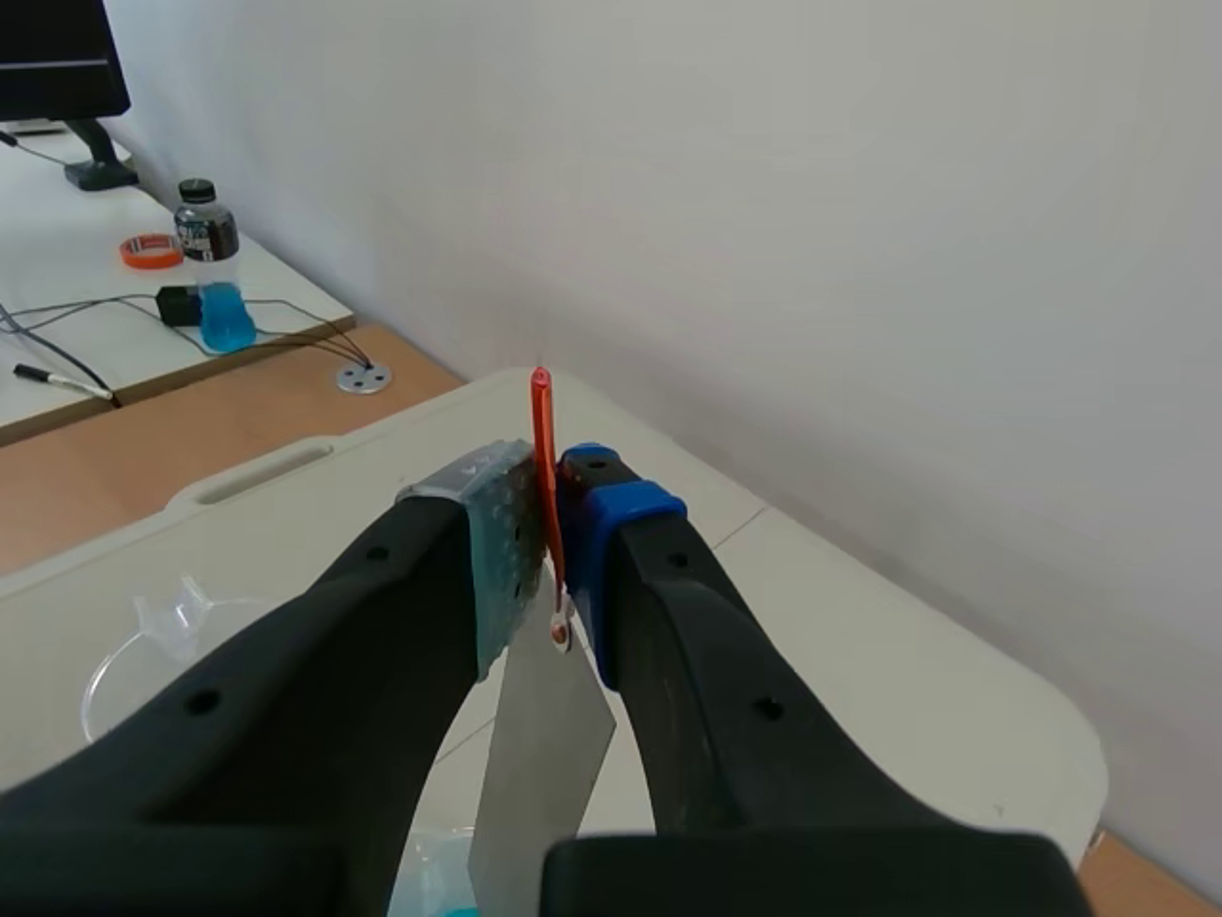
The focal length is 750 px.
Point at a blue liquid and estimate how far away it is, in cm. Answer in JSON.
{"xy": [226, 325], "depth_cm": 100.8}
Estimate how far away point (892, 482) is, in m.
0.662
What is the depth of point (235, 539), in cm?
49.1
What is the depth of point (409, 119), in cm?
88.5
